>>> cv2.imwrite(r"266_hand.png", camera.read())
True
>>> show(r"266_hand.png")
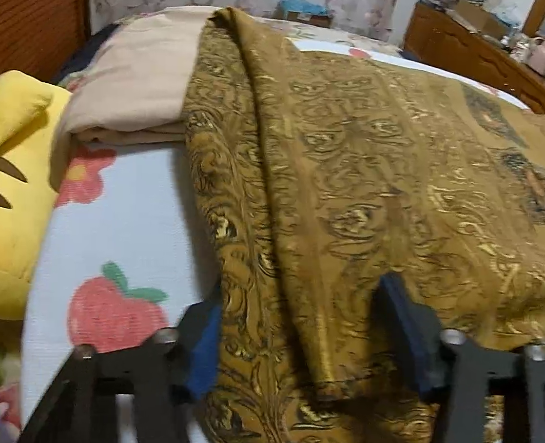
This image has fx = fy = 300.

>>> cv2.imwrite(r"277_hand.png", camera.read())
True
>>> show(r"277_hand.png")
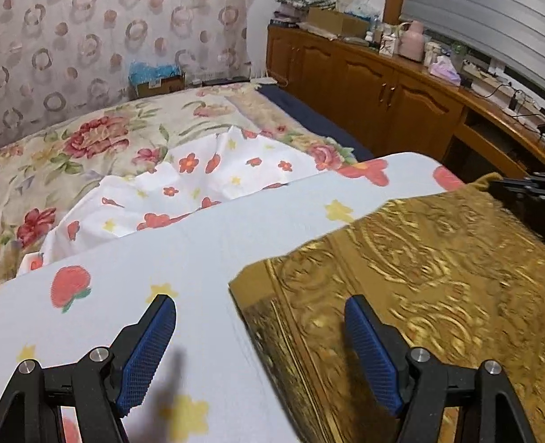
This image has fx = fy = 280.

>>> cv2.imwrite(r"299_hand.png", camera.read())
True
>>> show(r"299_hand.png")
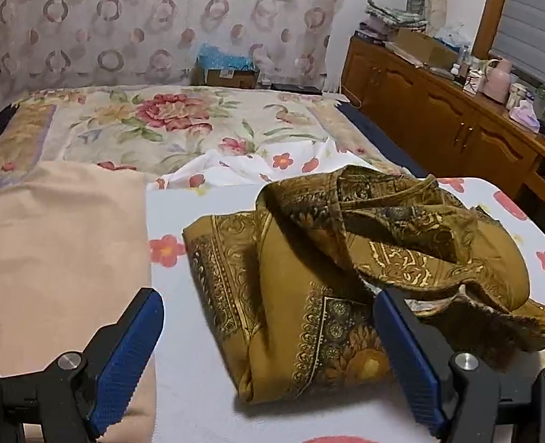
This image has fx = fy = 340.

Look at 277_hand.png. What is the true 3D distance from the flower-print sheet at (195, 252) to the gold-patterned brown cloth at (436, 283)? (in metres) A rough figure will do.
0.15

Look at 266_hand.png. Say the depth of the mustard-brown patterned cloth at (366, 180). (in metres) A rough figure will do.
0.15

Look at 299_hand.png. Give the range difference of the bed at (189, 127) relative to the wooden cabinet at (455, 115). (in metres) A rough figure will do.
-0.38

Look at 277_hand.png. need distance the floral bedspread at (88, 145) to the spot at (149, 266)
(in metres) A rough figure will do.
0.85

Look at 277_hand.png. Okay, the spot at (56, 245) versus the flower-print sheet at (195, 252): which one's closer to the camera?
flower-print sheet at (195, 252)

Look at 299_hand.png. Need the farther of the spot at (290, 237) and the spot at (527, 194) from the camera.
spot at (527, 194)

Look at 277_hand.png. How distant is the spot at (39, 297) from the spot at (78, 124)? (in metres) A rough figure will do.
1.05

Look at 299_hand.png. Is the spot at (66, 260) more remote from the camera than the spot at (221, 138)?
Nope

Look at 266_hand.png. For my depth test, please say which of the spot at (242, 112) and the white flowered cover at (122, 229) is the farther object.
spot at (242, 112)

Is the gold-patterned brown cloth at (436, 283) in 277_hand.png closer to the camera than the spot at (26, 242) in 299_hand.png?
Yep

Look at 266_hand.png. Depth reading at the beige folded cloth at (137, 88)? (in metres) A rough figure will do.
0.17

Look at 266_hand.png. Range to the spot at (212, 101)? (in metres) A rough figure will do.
0.17

